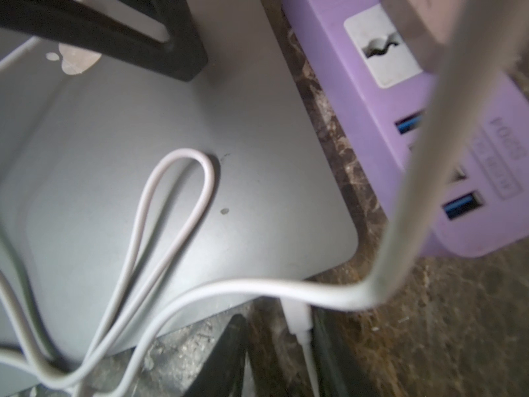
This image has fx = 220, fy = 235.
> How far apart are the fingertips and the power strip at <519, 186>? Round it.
Around 10 centimetres to the power strip at <519, 186>.
